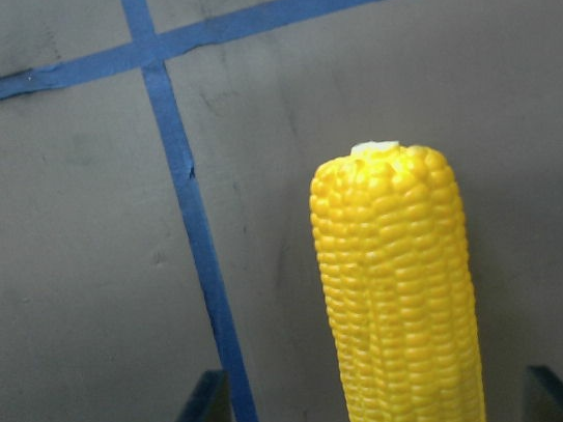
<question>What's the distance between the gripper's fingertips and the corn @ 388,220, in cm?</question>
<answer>5.7</answer>
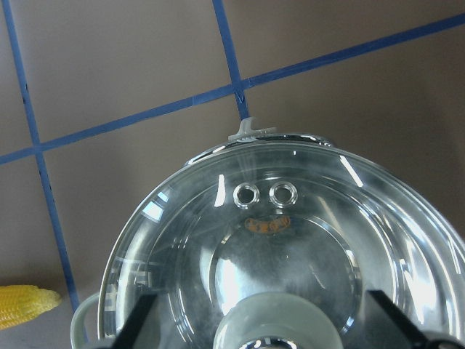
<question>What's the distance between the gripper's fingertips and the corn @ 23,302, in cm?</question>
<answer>31.6</answer>
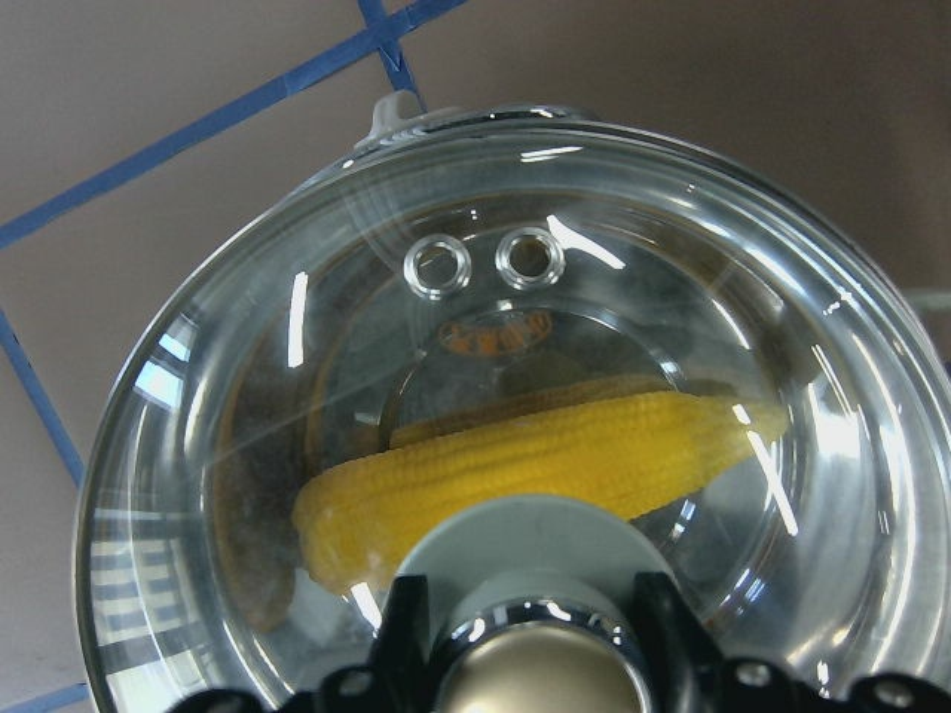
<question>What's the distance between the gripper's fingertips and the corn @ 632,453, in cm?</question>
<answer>8.7</answer>
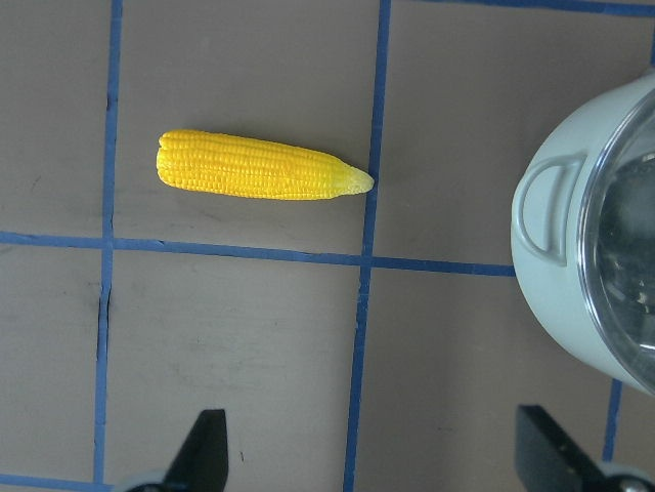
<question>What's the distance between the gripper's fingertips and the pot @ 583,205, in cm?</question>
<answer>21.1</answer>
